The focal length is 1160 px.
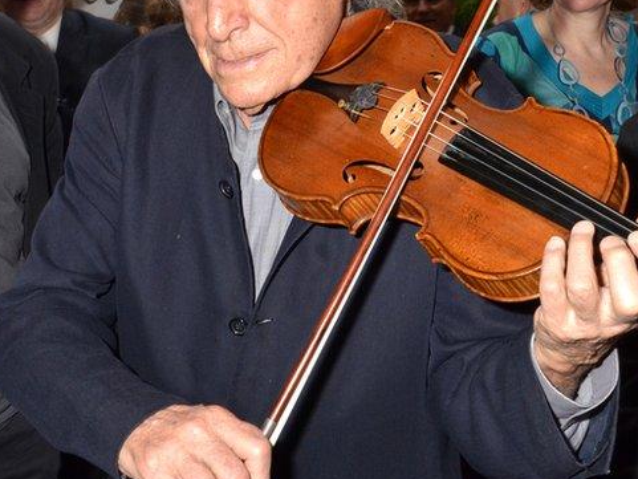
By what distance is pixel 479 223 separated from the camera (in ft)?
5.15

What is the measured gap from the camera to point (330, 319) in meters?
1.42

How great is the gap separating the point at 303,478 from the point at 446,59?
0.67m

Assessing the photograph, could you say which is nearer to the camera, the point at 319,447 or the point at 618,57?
the point at 319,447

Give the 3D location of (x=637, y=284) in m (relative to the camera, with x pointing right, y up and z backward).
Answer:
(0.35, -0.05, -1.29)

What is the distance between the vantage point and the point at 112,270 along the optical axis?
68.2 inches

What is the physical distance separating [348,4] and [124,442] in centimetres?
81

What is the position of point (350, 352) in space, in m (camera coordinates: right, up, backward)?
(0.04, -0.16, -1.63)

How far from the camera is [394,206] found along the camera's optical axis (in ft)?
5.35

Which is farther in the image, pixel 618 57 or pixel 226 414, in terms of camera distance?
pixel 618 57

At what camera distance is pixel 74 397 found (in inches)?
58.8

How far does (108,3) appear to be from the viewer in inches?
220

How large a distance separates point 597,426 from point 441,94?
1.60ft

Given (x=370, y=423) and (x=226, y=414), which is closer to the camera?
(x=226, y=414)

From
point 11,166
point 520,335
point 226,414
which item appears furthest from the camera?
point 11,166

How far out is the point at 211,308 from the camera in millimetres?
1651

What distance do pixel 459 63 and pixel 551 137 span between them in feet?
0.55

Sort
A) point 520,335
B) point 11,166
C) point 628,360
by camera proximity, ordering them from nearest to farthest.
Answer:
point 520,335 < point 628,360 < point 11,166

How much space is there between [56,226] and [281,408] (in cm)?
55

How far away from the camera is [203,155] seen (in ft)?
5.65

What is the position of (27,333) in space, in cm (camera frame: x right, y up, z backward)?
(-40, -13, -160)

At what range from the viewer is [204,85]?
180 cm

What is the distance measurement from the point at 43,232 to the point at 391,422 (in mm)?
584
